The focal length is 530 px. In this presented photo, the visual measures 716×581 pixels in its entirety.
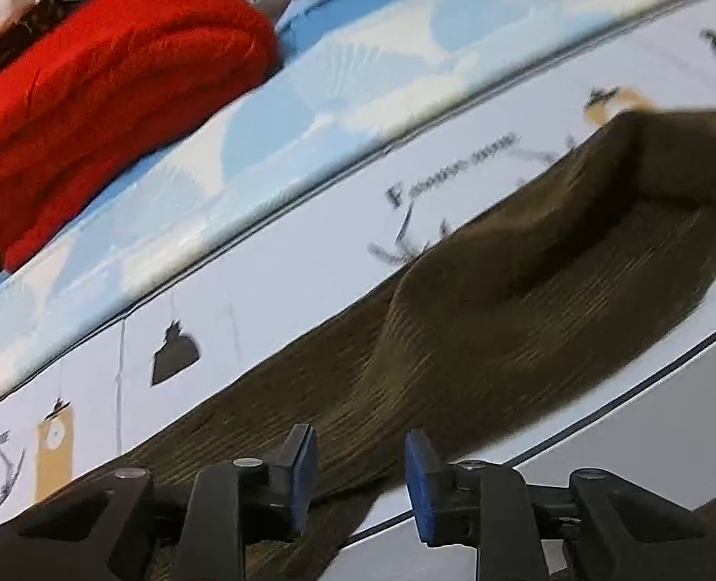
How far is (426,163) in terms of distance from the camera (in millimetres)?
450

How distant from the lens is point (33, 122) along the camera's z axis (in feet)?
1.971

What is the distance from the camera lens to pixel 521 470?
0.869 feet

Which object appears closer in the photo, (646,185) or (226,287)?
(646,185)

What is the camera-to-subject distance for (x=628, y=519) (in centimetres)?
7.3

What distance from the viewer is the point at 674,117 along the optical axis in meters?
0.279

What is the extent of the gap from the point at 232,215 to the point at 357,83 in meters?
0.212

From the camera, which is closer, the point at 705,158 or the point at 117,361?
the point at 705,158

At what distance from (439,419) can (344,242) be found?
0.197m

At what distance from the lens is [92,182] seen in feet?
2.314

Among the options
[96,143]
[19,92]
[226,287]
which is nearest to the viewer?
[226,287]

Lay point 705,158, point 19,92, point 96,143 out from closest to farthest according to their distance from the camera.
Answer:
point 705,158
point 19,92
point 96,143

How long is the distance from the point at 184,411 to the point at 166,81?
0.458 m

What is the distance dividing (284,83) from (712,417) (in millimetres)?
600

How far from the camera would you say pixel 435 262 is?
310 mm

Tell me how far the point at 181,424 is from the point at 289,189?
0.798ft

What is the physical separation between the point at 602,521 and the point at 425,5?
2.313 ft

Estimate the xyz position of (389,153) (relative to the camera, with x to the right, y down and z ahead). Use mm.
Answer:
(29, -127, 483)

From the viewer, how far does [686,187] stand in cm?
28.8

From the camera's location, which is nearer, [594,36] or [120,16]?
[594,36]

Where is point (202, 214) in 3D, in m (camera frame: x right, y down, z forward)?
(-0.165, -0.083, 0.554)

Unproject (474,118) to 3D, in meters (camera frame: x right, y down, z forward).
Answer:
(0.105, -0.156, 0.461)

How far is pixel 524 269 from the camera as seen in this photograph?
308mm
